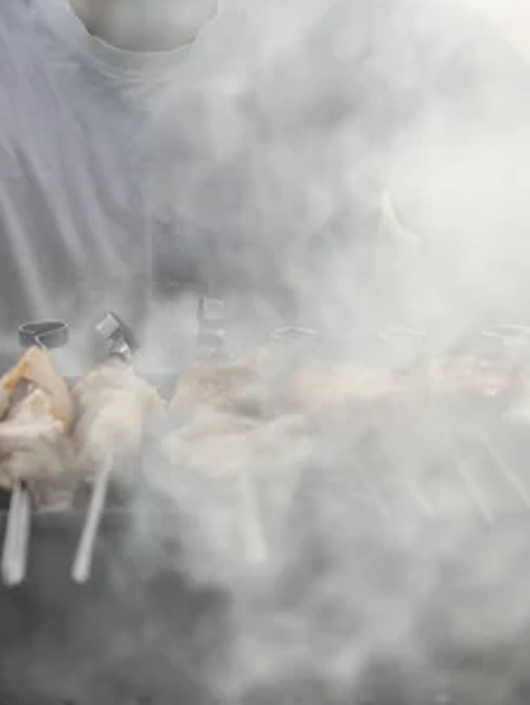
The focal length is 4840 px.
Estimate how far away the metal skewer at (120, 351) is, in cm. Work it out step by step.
Edges: (114, 313), (86, 582)
Real size ~ 13.5 cm
Size in the image = sqrt((114 - 86)**2 + (582 - 313)**2) = 270 px
Distance = focal length * real size / size in the image = 4840 * 13.5 / 270 = 242.0 cm
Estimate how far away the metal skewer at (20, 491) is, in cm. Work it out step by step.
Edges: (41, 324), (12, 586)
Real size ~ 13.3 cm
Size in the image = sqrt((41 - 12)**2 + (586 - 324)**2) = 264 px
Distance = focal length * real size / size in the image = 4840 * 13.3 / 264 = 243.8 cm
